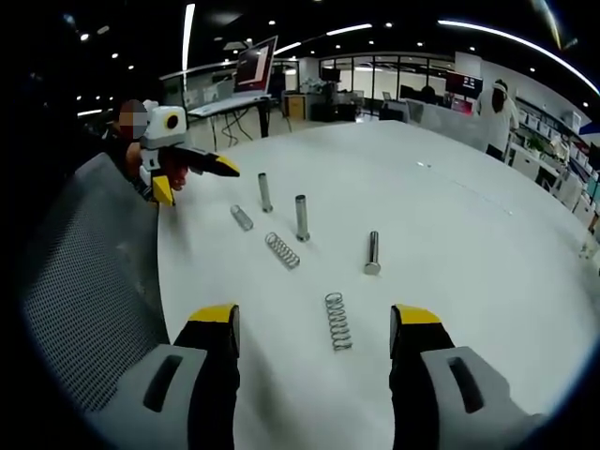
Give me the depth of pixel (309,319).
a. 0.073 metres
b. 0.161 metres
b. 0.161 metres
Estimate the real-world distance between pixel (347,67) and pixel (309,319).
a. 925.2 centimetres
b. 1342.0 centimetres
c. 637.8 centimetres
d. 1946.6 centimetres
c. 637.8 centimetres
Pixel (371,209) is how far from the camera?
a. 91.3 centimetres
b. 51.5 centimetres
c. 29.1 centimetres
c. 29.1 centimetres
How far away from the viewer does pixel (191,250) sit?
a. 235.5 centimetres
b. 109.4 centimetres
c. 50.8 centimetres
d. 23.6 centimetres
d. 23.6 centimetres
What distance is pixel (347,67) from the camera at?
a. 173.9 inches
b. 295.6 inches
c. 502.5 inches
a. 173.9 inches
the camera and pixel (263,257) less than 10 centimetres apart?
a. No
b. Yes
a. No
